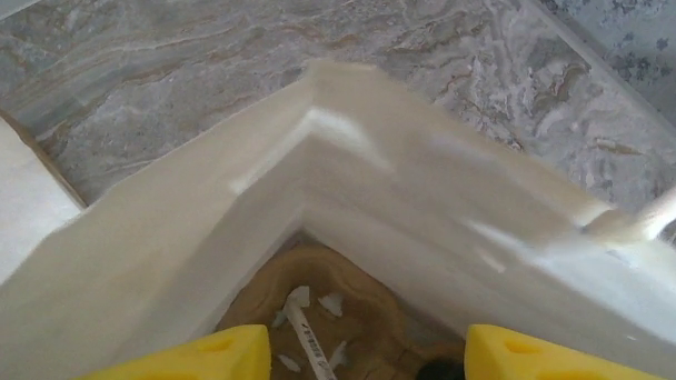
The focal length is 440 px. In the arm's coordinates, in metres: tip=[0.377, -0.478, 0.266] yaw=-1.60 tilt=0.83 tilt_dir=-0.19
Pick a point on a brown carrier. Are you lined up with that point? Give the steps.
Brown carrier: pixel (334, 318)
Going straight down, the gripper lands at: (329, 351)
Offset right in the image: about 0.002 m
Offset up in the image: about 0.013 m
Image right, in the arm's axes = (cos(yaw), sin(yaw)) = (cos(-1.60), sin(-1.60)) = (-0.029, -1.000)
Image up, in the arm's axes = (-sin(yaw), cos(yaw)) = (1.000, -0.029)
Move = offset right * image right + offset up * image up = 0.002 * (-0.029, -1.000) + 0.013 * (1.000, -0.029) = (0.013, -0.002) m
Goal = tip + move = (0.377, -0.478) + (0.013, -0.002) = (0.390, -0.480) m
Length of the move = sqrt(0.013^2 + (-0.002)^2) = 0.013 m
Lined up (within 0.02 m)? 0.013 < 0.02, so yes
